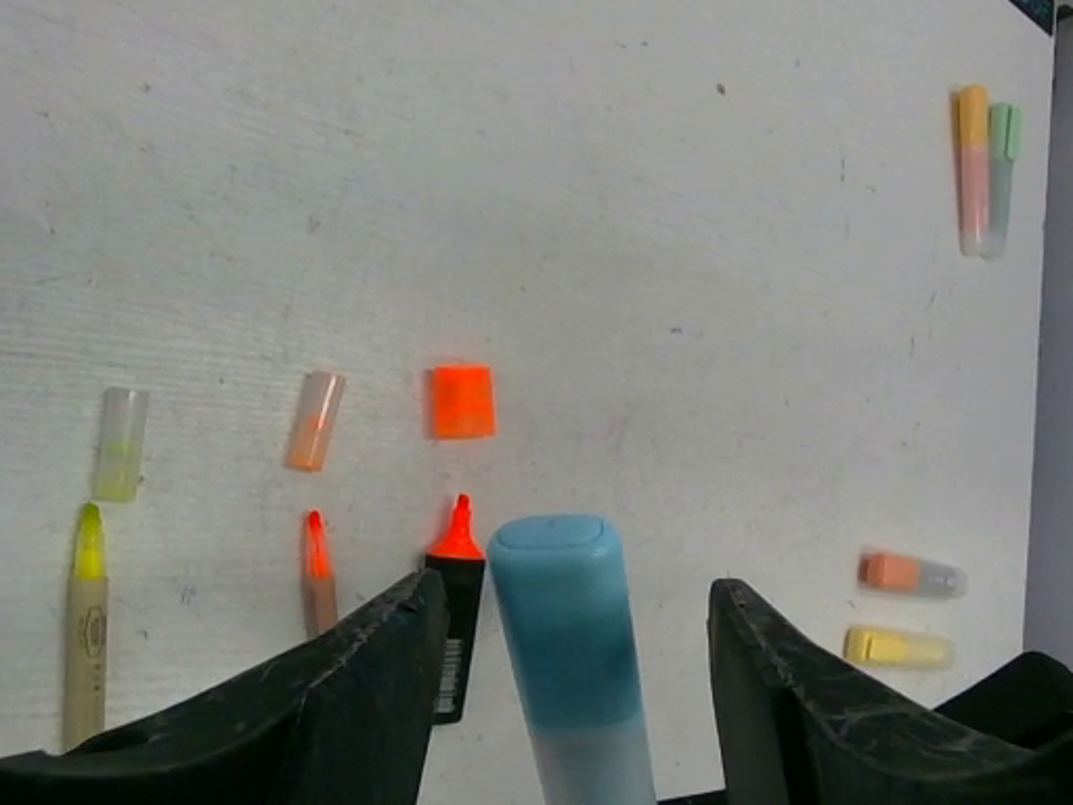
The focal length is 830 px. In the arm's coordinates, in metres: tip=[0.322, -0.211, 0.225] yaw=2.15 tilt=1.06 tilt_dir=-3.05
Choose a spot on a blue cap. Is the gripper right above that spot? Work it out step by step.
Blue cap: at (558, 567)
Spot straight below the gripper: (575, 595)
Gap right in the image ≈ -0.006 m
Gap up in the image ≈ 0.006 m
Image right, in the arm's axes = (cos(yaw), sin(yaw)) = (cos(2.15), sin(2.15)) = (-0.547, 0.837)
Image up, in the arm's axes = (-sin(yaw), cos(yaw)) = (-0.837, -0.547)
Move = gap right × image right + gap up × image up = -0.006 × (-0.547, 0.837) + 0.006 × (-0.837, -0.547) = (-0.002, -0.008) m
Goal = tip + move = (0.322, -0.211) + (-0.002, -0.008) = (0.320, -0.219) m
Distance to move = √((-0.002)² + (-0.008)²) = 0.008 m
Lined up (within 0.02 m)? 0.008 < 0.02, so yes
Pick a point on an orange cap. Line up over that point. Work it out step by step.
Orange cap: at (464, 388)
Spot straight below the gripper: (575, 595)
Gap right in the image ≈ 0.088 m, after correcting for the viewing angle (in raw pixels, the point is left of the landing spot)
Gap up in the image ≈ 0.065 m
Image right, in the arm's axes = (cos(yaw), sin(yaw)) = (cos(2.15), sin(2.15)) = (-0.547, 0.837)
Image up, in the arm's axes = (-sin(yaw), cos(yaw)) = (-0.837, -0.547)
Move = gap right × image right + gap up × image up = 0.088 × (-0.547, 0.837) + 0.065 × (-0.837, -0.547) = (-0.103, 0.038) m
Goal = tip + move = (0.322, -0.211) + (-0.103, 0.038) = (0.219, -0.173) m
Distance to move = √((-0.103)² + 0.038²) = 0.110 m
Lined up already (within 0.02 m)? 0.110 ≥ 0.02, so no
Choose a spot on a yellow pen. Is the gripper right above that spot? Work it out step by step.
Yellow pen: at (86, 611)
Spot straight below the gripper: (575, 595)
Gap right in the image ≈ -0.052 m
Gap up in the image ≈ -0.021 m
Image right, in the arm's axes = (cos(yaw), sin(yaw)) = (cos(2.15), sin(2.15)) = (-0.547, 0.837)
Image up, in the arm's axes = (-sin(yaw), cos(yaw)) = (-0.837, -0.547)
Move = gap right × image right + gap up × image up = -0.052 × (-0.547, 0.837) + (-0.021) × (-0.837, -0.547) = (0.046, -0.032) m
Goal = tip + move = (0.322, -0.211) + (0.046, -0.032) = (0.368, -0.243) m
Distance to move = √(0.046² + (-0.032)²) = 0.056 m
Lined up (within 0.02 m)? 0.056 ≥ 0.02, so no
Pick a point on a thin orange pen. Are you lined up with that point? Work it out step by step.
Thin orange pen: at (319, 583)
Spot straight below the gripper: (575, 595)
Gap right in the image ≈ 0.027 m, after correcting for the viewing angle (in raw pixels, the point is left of the landing spot)
Gap up in the image ≈ -0.017 m
Image right, in the arm's axes = (cos(yaw), sin(yaw)) = (cos(2.15), sin(2.15)) = (-0.547, 0.837)
Image up, in the arm's axes = (-sin(yaw), cos(yaw)) = (-0.837, -0.547)
Move = gap right × image right + gap up × image up = 0.027 × (-0.547, 0.837) + (-0.017) × (-0.837, -0.547) = (-0.001, 0.032) m
Goal = tip + move = (0.322, -0.211) + (-0.001, 0.032) = (0.321, -0.179) m
Distance to move = √((-0.001)² + 0.032²) = 0.032 m
Lined up (within 0.02 m)? 0.032 ≥ 0.02, so no
